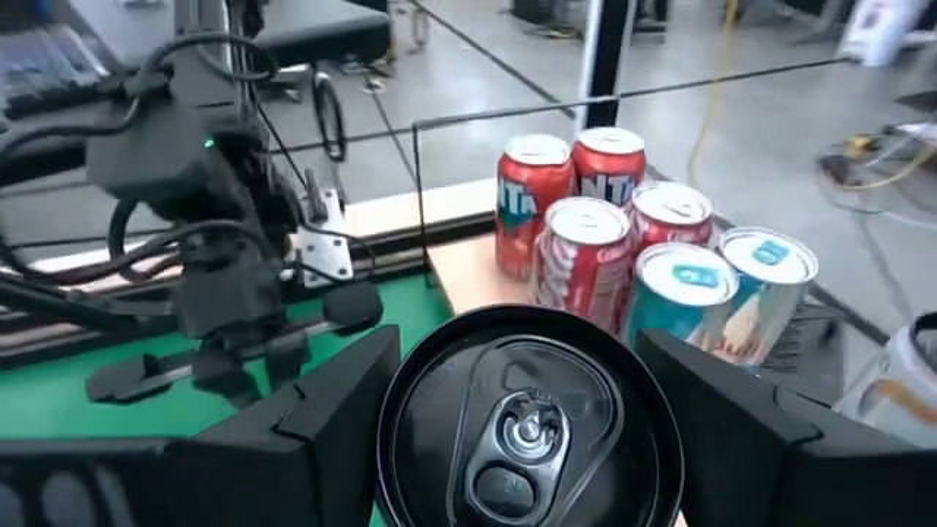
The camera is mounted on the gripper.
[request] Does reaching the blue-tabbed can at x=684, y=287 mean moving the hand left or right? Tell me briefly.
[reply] Confirmed: right.
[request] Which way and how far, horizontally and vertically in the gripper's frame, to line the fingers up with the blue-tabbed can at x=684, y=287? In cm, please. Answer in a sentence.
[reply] It's 10.3 cm right and 4.6 cm down in the gripper's frame.
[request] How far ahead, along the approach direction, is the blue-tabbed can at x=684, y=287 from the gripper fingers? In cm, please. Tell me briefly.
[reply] About 14.1 cm, forward only.
